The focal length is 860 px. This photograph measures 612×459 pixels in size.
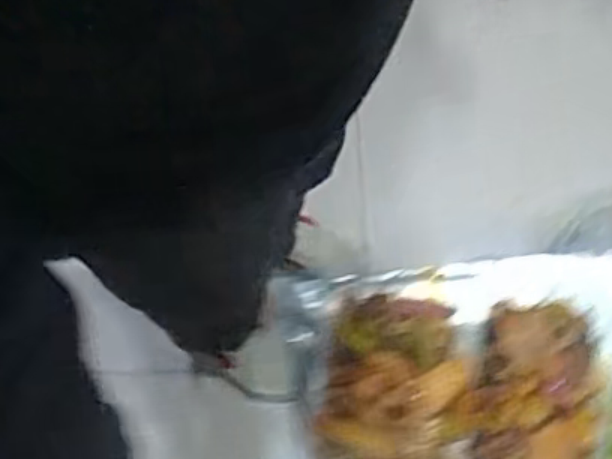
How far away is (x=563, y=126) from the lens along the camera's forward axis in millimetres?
1654

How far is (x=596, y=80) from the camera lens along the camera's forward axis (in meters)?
1.672

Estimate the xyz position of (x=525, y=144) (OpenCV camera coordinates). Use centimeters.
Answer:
(42.0, -16.0, 163.6)

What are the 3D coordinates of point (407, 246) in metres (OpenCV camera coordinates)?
(0.177, 0.031, 1.480)

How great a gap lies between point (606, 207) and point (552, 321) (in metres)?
0.627

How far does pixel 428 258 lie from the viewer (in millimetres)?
1490

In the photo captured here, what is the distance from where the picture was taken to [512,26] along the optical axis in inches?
65.12

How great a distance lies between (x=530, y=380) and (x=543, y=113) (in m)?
1.144

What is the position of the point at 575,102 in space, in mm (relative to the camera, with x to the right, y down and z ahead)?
(522, -243, 1664)

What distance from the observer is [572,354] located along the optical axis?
24.20 inches

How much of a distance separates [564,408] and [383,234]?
88.8 centimetres

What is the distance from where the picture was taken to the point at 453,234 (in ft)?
5.015

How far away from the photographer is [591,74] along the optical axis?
167.3 cm

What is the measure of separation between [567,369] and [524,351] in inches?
1.42

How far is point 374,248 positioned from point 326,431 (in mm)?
875

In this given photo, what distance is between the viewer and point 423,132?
5.174 feet

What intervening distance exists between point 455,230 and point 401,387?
97.6 cm

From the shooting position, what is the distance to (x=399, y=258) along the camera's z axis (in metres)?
1.463
